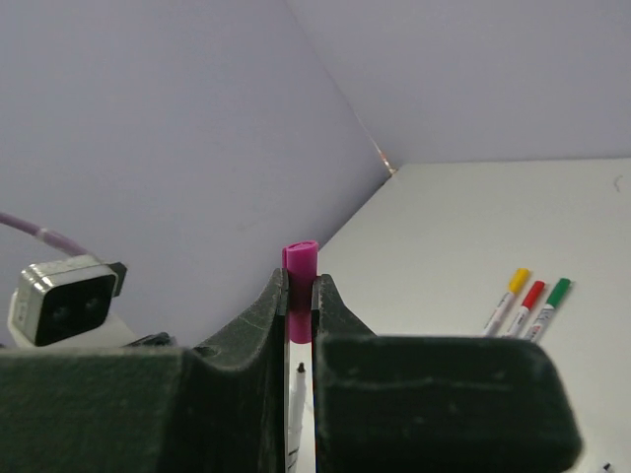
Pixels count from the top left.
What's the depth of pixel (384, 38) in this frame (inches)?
About 27.8 in
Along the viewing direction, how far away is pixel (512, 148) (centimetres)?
About 68.9 cm
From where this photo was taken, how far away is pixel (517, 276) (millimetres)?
About 496 mm
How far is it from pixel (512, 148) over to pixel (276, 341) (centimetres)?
About 71.1 cm
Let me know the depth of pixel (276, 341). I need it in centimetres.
About 9.8 cm
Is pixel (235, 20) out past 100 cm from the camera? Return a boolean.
False
